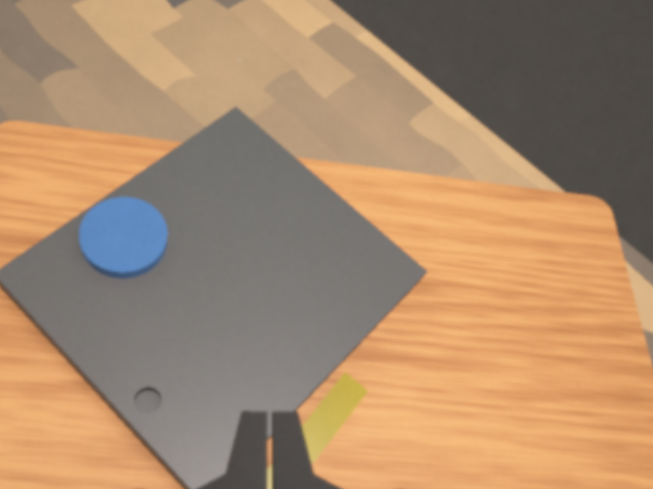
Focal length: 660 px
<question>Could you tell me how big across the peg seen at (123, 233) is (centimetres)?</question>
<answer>4.4</answer>
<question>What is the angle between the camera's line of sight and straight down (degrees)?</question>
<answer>32</answer>
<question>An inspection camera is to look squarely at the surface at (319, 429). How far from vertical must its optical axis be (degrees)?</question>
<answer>0</answer>
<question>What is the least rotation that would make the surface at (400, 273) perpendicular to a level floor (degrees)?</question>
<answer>90</answer>
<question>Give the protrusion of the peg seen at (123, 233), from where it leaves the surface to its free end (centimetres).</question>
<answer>0.7</answer>
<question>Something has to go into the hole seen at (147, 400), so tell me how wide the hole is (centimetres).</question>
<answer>1.3</answer>
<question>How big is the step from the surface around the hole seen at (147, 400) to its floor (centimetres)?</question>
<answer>0.6</answer>
